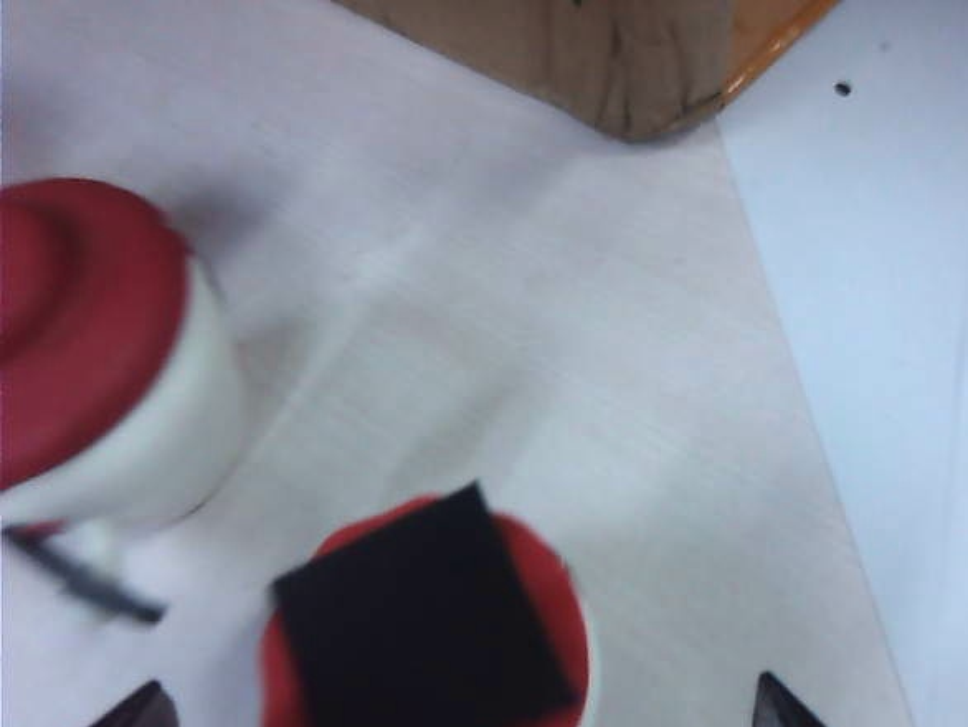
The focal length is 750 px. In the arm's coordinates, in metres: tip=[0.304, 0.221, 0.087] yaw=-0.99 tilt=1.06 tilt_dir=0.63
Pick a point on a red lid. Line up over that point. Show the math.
Red lid: at (99, 356)
Spot straight below the gripper: (482, 698)
Error right in the image ≈ -0.065 m
Error up in the image ≈ 0.051 m
Image right, in the arm's axes = (cos(yaw), sin(yaw)) = (cos(-0.99), sin(-0.99)) = (0.549, -0.836)
Image up, in the arm's axes = (-sin(yaw), cos(yaw)) = (0.836, 0.549)
Move = error right × image right + error up × image up = -0.065 × (0.549, -0.836) + 0.051 × (0.836, 0.549) = (0.007, 0.082) m
Goal = tip + move = (0.304, 0.221) + (0.007, 0.082) = (0.311, 0.303) m
Distance to move = √(0.007² + 0.082²) = 0.082 m
Lined up before moving (within 0.02 m)? 0.082 ≥ 0.02, so no
